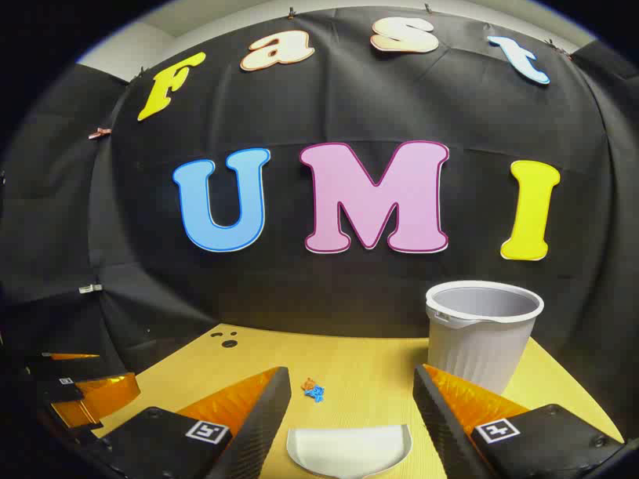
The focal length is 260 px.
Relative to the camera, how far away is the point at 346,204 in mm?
652

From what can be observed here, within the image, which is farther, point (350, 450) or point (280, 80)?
point (280, 80)

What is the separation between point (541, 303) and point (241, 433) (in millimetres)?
485

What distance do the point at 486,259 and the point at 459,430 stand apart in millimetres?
681

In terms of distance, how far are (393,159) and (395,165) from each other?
0.02 meters

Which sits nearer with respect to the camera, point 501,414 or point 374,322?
point 501,414

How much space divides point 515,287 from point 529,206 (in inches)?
12.50

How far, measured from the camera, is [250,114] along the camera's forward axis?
64.8 centimetres

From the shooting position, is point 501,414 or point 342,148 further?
point 342,148

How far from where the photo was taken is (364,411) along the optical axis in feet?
1.26

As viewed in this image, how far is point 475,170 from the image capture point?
57.0 cm

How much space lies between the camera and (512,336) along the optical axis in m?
0.28

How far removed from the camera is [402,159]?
60.2 centimetres

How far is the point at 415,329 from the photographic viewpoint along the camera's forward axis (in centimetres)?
67.0

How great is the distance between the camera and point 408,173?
606mm

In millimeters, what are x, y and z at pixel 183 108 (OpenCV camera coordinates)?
(-497, -532, 676)

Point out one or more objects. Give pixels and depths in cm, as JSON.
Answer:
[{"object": "white plastic dustpan", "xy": [350, 451], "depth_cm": 27.0}]

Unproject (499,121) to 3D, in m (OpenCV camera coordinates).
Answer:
(0.505, -0.419, 0.519)
